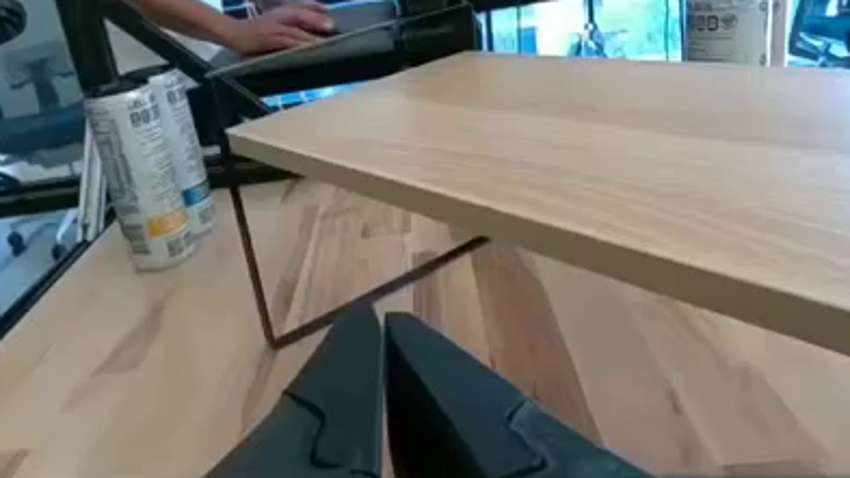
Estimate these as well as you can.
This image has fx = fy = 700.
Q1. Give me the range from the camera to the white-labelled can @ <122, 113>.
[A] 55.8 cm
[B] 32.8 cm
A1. A

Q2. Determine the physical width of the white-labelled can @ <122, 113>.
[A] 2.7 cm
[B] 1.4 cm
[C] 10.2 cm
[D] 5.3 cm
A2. D

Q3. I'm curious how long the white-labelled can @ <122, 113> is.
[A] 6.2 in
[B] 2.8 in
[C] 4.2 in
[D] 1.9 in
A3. A

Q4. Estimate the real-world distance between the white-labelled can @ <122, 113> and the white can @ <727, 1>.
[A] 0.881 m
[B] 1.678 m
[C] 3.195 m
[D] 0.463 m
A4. D

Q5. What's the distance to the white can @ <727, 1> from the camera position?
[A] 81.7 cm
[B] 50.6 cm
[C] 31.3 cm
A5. B

